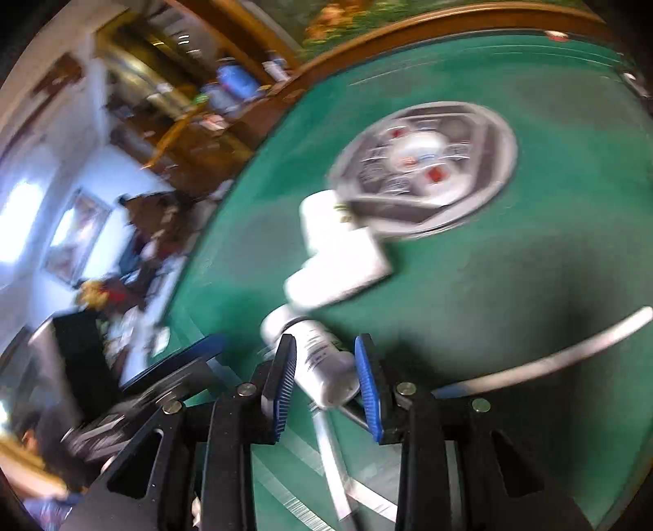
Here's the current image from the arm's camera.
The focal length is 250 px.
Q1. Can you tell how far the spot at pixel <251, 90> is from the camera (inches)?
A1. Approximately 51.9in.

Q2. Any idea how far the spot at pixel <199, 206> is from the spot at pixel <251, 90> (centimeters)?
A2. Approximately 280.2cm.

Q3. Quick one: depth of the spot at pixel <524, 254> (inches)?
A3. Approximately 4.5in.

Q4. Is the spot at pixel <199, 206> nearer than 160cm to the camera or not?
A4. No.

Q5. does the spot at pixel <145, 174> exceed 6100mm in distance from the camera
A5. No.

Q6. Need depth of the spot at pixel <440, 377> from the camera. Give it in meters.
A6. Approximately 0.117m.

